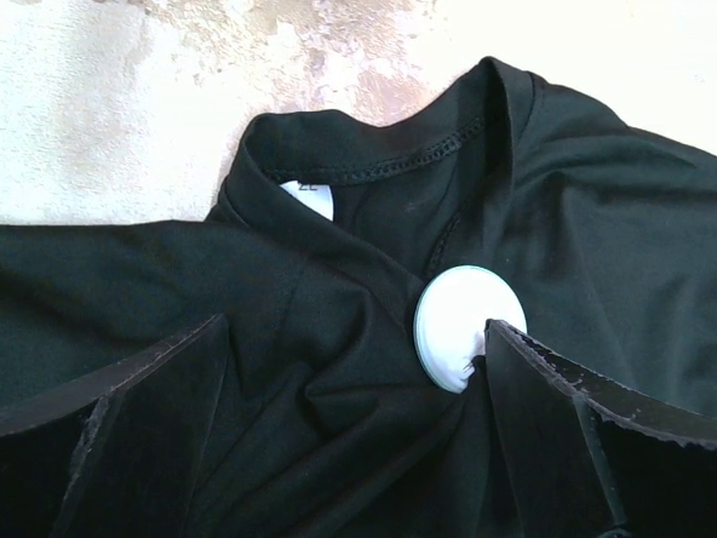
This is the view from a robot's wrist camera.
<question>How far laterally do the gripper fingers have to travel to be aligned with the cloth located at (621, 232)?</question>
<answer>Right: 4.0 in.</answer>
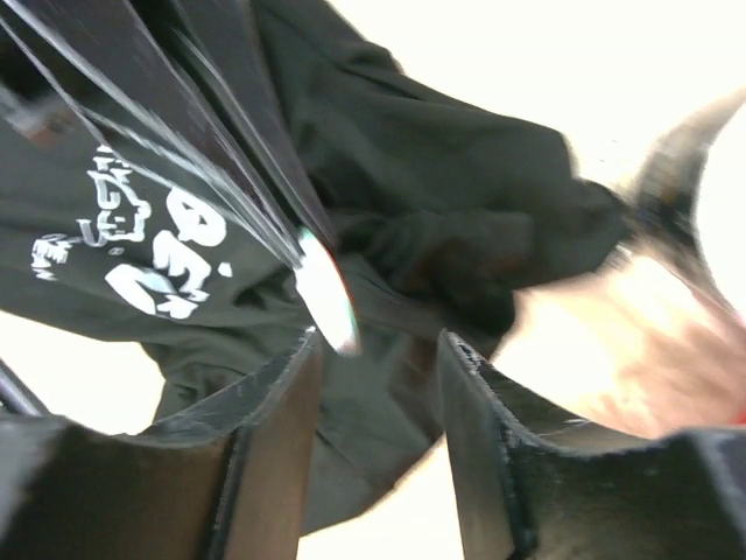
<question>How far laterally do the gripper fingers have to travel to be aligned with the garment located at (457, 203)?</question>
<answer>Right: 1.5 in.</answer>
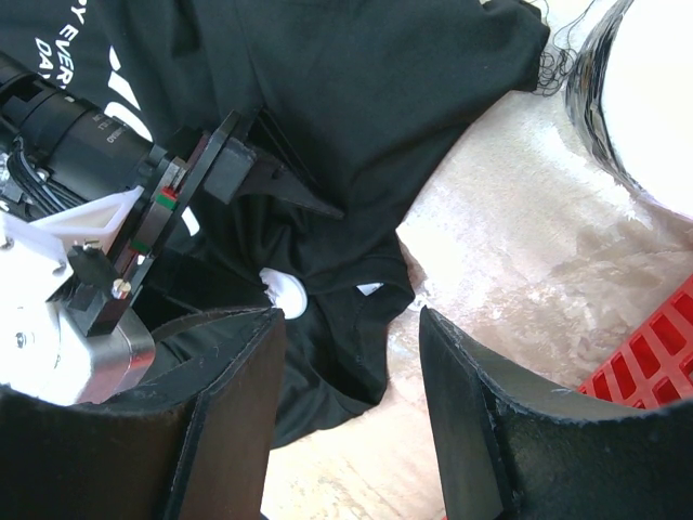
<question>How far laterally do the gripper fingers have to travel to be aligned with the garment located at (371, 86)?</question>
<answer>Right: 0.4 in.</answer>
